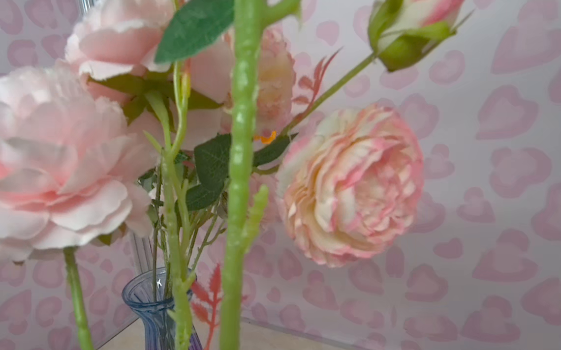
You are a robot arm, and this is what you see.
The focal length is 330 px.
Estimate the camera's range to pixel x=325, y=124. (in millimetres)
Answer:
156mm
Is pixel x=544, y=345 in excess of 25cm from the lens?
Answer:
Yes
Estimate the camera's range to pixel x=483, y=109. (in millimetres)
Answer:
496mm
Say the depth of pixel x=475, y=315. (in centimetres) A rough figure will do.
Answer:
54cm
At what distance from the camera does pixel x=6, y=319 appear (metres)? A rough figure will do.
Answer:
0.53m
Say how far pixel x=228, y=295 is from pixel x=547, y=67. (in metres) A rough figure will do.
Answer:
0.53m
